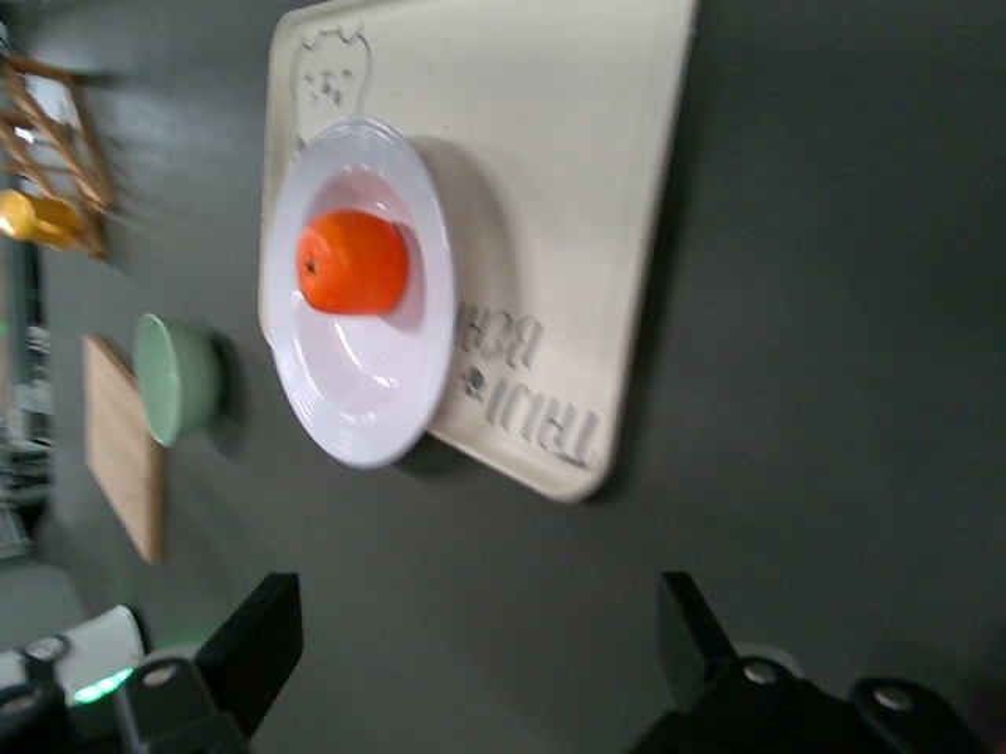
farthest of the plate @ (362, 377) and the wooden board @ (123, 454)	The wooden board
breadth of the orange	68 millimeters
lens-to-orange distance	366 millimeters
